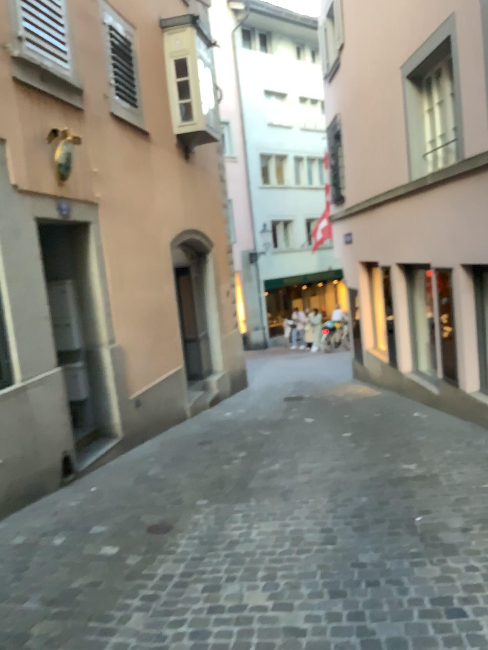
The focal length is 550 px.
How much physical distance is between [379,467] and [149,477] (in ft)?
6.60

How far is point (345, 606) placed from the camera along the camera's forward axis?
250cm

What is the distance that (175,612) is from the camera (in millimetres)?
2627

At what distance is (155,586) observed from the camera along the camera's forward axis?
9.51ft

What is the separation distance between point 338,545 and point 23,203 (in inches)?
144

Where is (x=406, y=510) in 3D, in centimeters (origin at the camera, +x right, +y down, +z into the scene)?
(108, 127, 362)

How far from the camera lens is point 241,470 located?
4.98 m

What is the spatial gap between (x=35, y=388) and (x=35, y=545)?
1.46 meters

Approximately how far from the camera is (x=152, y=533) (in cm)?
364

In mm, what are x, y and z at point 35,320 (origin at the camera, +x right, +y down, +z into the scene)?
(-1795, 18, 4750)

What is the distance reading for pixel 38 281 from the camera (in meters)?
4.82

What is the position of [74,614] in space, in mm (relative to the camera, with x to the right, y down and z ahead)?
(-829, 1454, 2686)

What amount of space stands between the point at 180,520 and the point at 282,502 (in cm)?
74

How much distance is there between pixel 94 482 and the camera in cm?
487

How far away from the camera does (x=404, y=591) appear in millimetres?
2584

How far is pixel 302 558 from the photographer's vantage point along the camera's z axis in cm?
304
